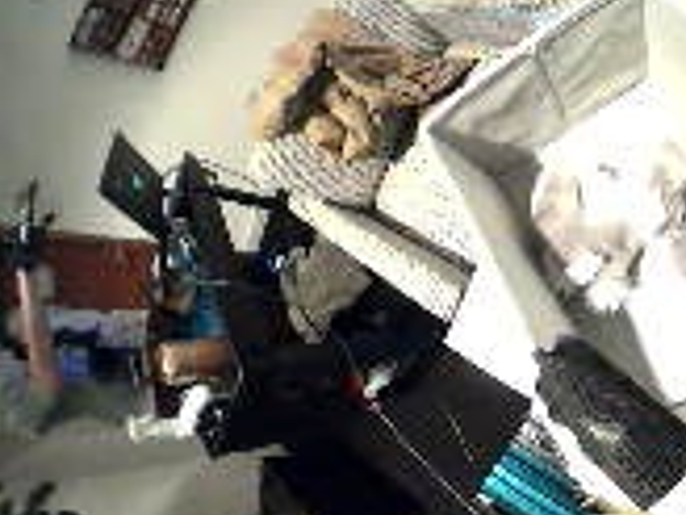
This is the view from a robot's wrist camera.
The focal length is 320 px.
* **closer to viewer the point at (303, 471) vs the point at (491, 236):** point at (491, 236)
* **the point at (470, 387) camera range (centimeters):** 108.2
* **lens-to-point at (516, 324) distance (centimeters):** 17.2
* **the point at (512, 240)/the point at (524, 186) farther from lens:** point at (524, 186)
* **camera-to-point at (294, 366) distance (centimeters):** 72.0
